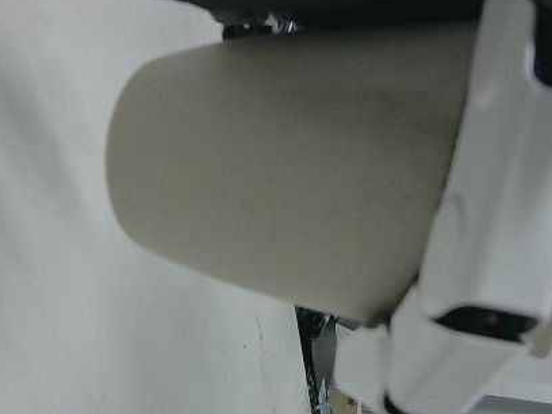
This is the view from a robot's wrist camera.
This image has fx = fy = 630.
What's the distance from my viewpoint to the surface at (261,98)?
A) 19 cm
B) 12 cm
B)
The surface at (424,260) — depth?
A) 1 cm
B) 3 cm
C) 5 cm
D) 10 cm
D)
The surface at (213,399) — depth?
A) 62 cm
B) 38 cm
A)
Is the surface at (131,268) or the surface at (518,175) the nearer one?
A) the surface at (131,268)
B) the surface at (518,175)
B)
Guess how far the surface at (348,89) is from the lens.
A) 3 cm
B) 2 cm
C) 6 cm
D) 11 cm
D)
So is the surface at (341,287) further from the camera than 20 cm, would you say?
A) Yes
B) No
B)
